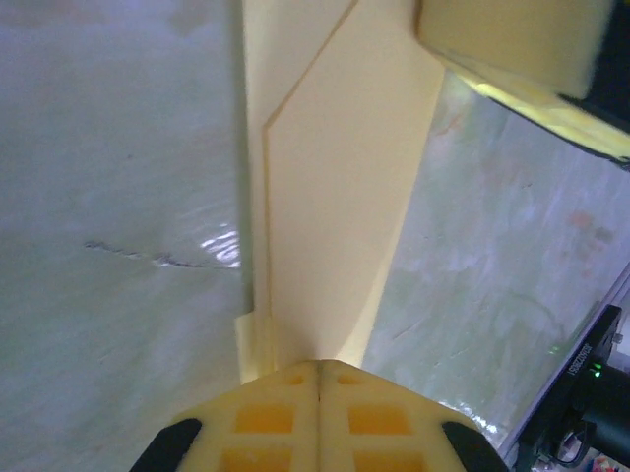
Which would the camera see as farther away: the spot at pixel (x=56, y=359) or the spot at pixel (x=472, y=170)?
the spot at pixel (x=472, y=170)
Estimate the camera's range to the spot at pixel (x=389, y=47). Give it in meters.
approximately 0.089m
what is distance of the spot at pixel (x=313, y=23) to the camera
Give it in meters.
approximately 0.074m
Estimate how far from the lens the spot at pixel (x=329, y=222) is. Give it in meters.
approximately 0.091m
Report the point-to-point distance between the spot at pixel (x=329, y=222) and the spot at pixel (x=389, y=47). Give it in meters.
approximately 0.043m
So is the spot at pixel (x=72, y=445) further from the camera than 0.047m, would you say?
yes
